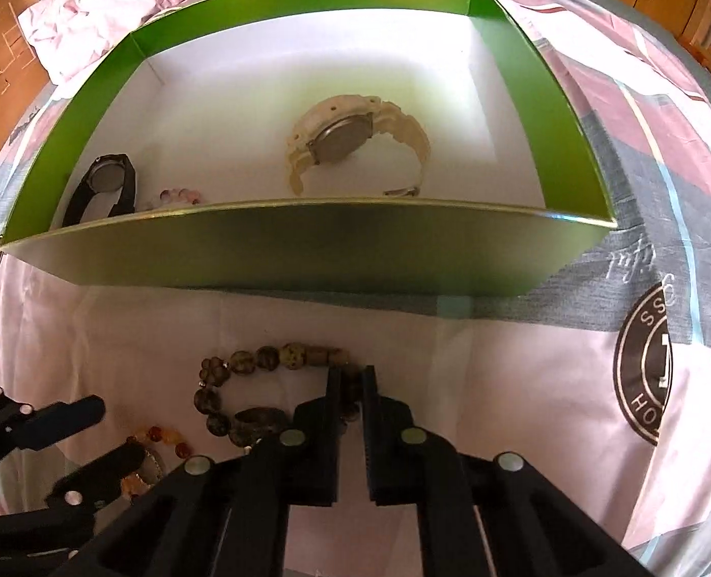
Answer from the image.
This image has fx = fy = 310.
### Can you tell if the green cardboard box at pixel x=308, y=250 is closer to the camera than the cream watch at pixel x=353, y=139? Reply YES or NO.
YES

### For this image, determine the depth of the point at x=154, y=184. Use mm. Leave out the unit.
167

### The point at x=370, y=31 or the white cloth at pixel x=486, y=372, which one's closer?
white cloth at pixel x=486, y=372

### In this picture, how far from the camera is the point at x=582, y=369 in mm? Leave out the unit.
117

